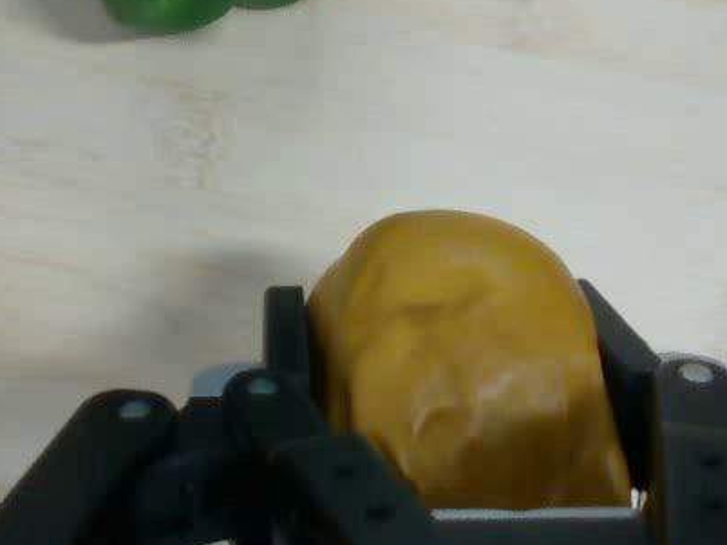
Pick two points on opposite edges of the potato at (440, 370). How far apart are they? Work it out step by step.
Physical size ≈ 4.0 cm
Edge pixels: (324, 389), (597, 345)
Apparent size = √((597 - 324)² + (389 - 345)²) = 277 px
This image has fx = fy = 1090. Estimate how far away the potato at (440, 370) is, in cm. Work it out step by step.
Distance = focal length · physical size / apparent size = 1090 · 4.0 / 277 = 15.7 cm
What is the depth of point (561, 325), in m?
0.161
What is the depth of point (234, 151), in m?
0.245
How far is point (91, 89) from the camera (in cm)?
24.3
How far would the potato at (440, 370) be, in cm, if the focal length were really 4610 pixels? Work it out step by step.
Distance = focal length · physical size / apparent size = 4610 · 4.0 / 277 = 66.6 cm
